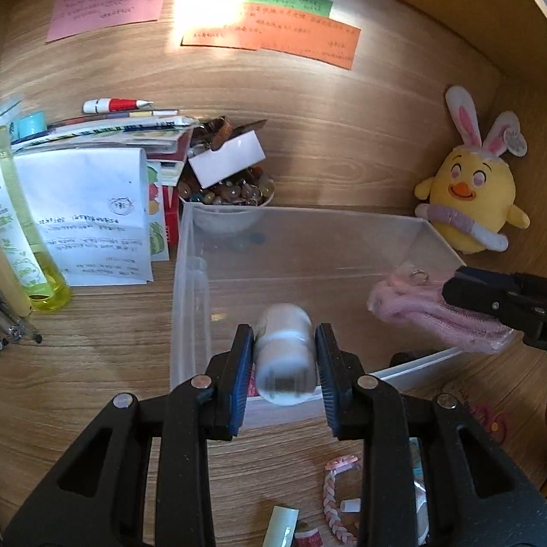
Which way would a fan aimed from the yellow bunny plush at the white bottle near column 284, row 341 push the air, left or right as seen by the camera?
Left

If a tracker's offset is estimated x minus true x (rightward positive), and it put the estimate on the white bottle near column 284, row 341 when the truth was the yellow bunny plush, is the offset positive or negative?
Negative

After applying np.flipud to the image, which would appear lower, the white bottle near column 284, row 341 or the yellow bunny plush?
The yellow bunny plush

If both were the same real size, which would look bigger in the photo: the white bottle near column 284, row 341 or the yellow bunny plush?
The white bottle

